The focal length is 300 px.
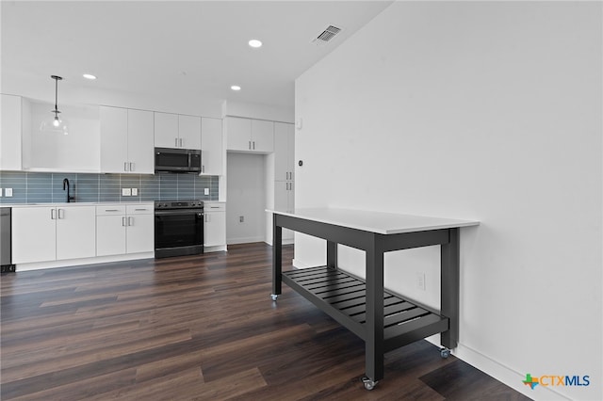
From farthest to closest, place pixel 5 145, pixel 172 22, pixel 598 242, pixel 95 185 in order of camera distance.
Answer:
pixel 95 185 > pixel 5 145 > pixel 172 22 > pixel 598 242

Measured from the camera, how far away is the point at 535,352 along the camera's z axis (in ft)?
4.92

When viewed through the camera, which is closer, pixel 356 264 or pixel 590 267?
pixel 590 267

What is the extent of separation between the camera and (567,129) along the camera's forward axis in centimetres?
136

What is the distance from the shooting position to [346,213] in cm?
247

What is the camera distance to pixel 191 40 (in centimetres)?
291

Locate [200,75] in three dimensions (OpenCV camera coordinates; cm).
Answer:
(-131, -161, 384)

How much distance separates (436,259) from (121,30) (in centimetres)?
330

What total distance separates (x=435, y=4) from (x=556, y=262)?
1.74 m

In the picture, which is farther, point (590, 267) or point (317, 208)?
point (317, 208)

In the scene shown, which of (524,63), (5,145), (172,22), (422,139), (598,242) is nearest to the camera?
(598,242)

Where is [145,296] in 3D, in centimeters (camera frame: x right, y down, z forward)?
(-156, 96, 298)

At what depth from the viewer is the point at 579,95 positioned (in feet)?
4.33

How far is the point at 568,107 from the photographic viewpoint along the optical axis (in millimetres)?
1354

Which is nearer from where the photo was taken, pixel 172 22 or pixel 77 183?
pixel 172 22

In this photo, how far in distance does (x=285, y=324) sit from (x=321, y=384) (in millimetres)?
757

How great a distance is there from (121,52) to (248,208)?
3.34 m

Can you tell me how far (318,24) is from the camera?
2627mm

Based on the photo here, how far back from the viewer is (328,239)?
6.68ft

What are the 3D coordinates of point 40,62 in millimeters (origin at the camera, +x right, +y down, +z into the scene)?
(-3004, -1586, 3422)

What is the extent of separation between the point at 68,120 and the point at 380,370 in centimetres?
541

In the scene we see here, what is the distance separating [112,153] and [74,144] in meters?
0.67

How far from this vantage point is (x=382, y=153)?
8.11 feet
